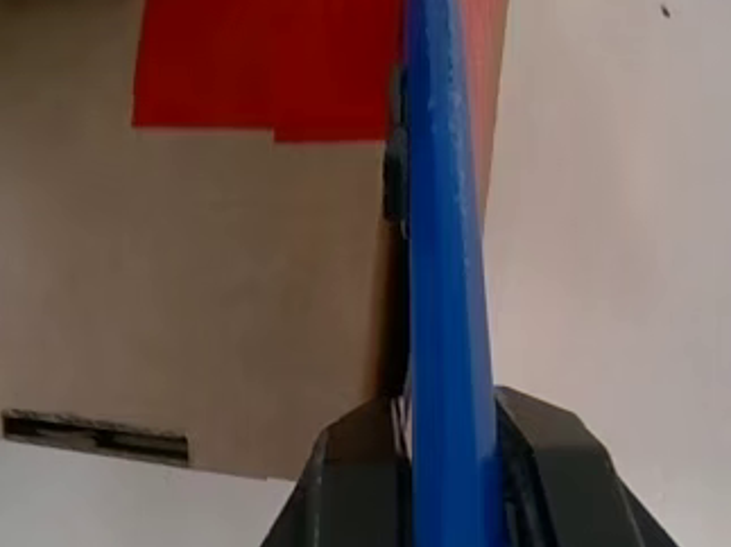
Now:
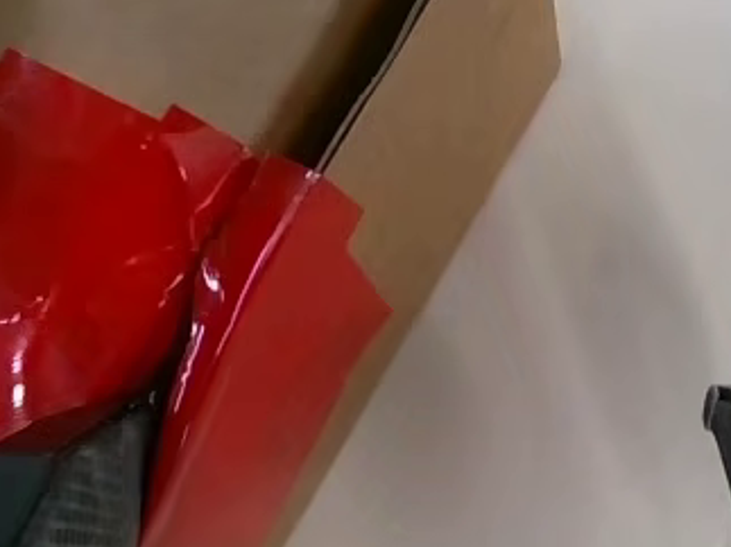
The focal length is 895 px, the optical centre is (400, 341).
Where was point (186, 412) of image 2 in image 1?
moved
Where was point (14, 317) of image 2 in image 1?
moved
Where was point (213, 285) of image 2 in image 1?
moved
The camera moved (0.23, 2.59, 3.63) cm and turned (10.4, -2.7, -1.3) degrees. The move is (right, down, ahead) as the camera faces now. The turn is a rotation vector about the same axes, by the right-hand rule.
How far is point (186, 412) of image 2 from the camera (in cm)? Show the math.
In image 1: it moved, so can't triangulate
Depth by eye ≈ 10.0 cm
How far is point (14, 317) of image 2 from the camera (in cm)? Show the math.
In image 1: it moved, so can't triangulate
Depth by eye ≈ 10.1 cm
